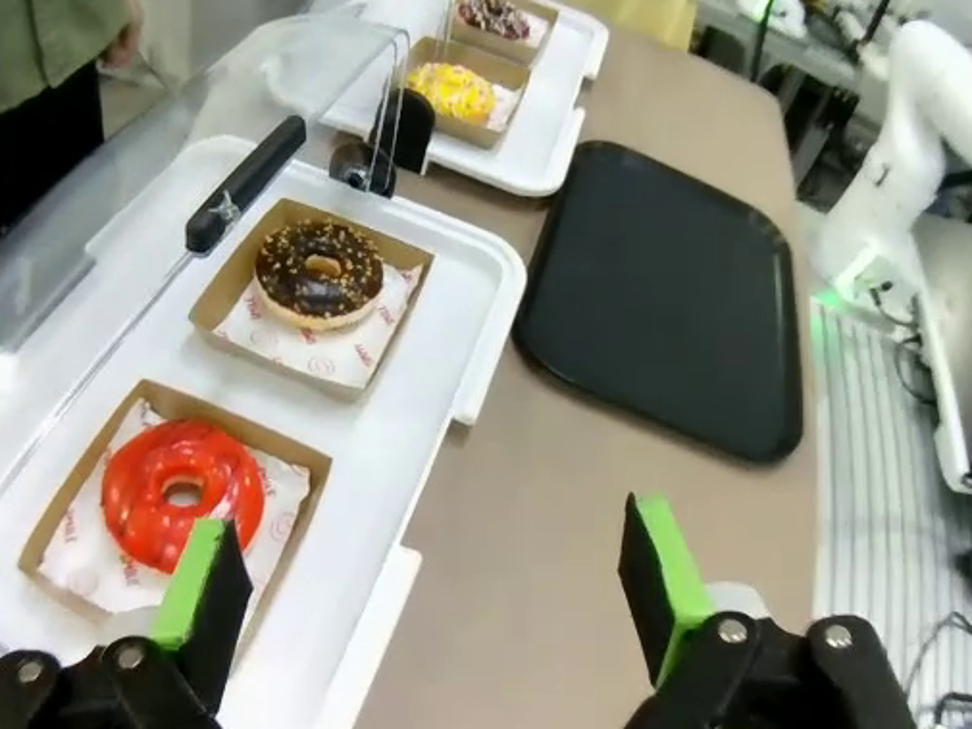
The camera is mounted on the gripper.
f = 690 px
So in this shot, is the black tray near <659, 312> right or left of the red-glazed donut near <189, 452>?

right

Using the white display tray near <382, 439> as the origin, is the black tray near <659, 312> up or down along the image's vertical axis?

up

Taking the black tray near <659, 312> as reference, does the brown box near <222, 293> lie to the right or left of it in the picture?

left

In terms of the image's left and right, which way does the white display tray near <382, 439> go to reach the black tray near <659, 312>?

right

The chocolate donut near <316, 266> is fixed in place; which horizontal direction should the black tray near <659, 312> be shifted to reach it?

left

Which way in the image, up or down, should the robot move the white display tray near <382, 439> to put it at the chocolate donut near <316, 266>?

up

